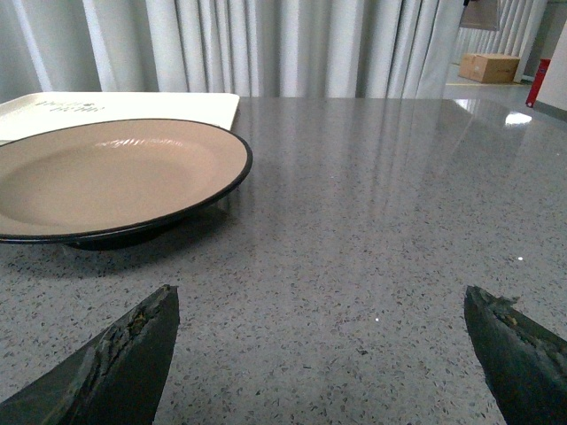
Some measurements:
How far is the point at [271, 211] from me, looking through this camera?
~31.5cm
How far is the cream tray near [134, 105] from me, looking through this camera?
~61.2cm
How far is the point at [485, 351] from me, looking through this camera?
~9.0cm
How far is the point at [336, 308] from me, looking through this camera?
~21.2cm
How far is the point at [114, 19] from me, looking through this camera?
~62.7cm
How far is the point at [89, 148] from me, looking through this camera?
~34.2cm
